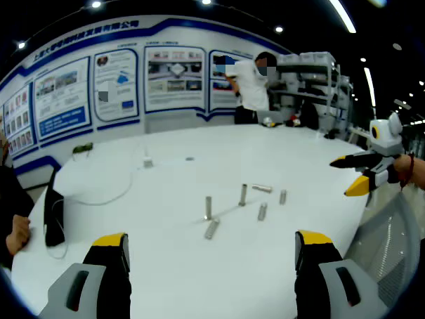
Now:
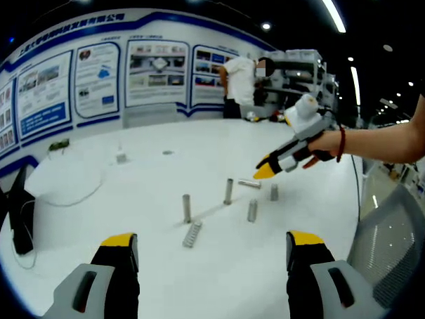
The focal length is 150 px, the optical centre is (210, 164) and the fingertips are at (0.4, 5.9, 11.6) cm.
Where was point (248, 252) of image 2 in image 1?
[260, 248]
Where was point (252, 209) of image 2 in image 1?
[263, 210]
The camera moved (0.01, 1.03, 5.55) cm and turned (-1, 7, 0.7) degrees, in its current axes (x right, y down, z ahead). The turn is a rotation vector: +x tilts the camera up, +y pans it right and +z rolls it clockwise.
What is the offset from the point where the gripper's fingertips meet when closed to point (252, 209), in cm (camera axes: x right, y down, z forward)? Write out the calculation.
Same point in image 1: (263, 210)
Lens distortion: small
Corrected for the turn = (263, 210) rotated by (1, -7, -0.7) degrees = (243, 205)
Disparity in x = 243 - 252 = -9 px, too small to triangulate
Depth ≈ 27.6 cm
Right of the camera ≈ 8.3 cm
Down from the camera ≈ 8.9 cm
Offset = (right, down, depth) - fingertips = (8.3, 8.9, 27.6) - (0.4, 5.9, 11.6) = (7.9, 3.0, 16.0) cm
If I closed now, would that point be between the fingertips? no
